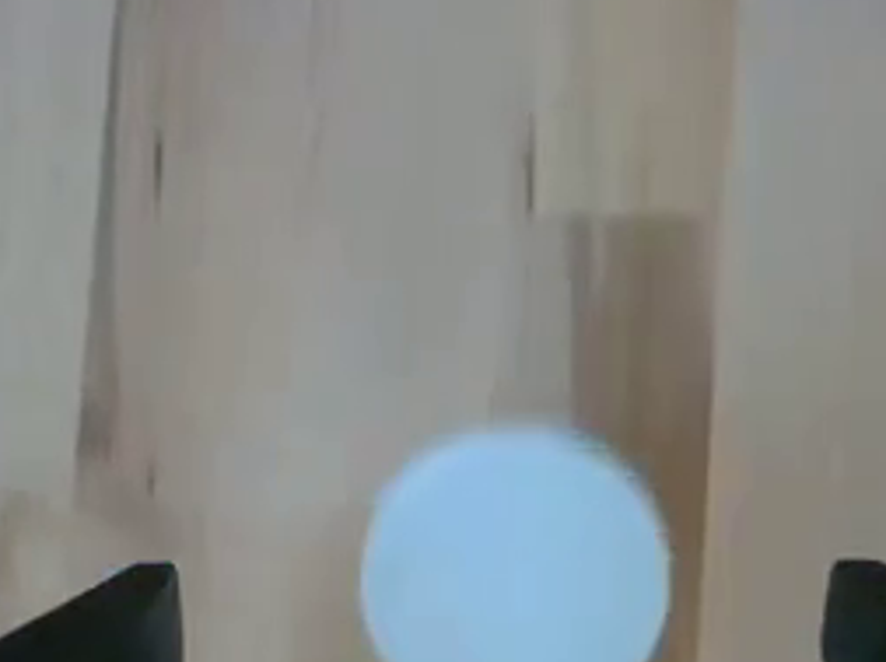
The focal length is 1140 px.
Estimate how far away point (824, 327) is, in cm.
22.4
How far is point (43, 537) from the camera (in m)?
0.242
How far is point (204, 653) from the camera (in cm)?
23.6
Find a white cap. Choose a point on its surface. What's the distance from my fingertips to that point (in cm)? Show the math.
Where the fingertips would meet: at (517, 615), depth ~ 11.0 cm
White cap: at (516, 544), depth ~ 16.3 cm
Forward = object depth - fingertip depth = 16.3 - 11.0 = 5.3 cm
Right of the fingertips ~ 0.5 cm
Down from the fingertips ~ -0.1 cm
Distance = sqrt(forward**2 + right**2 + down**2) = sqrt(5.3**2 + 0.5**2 + (-0.1)**2) = 5.3 cm
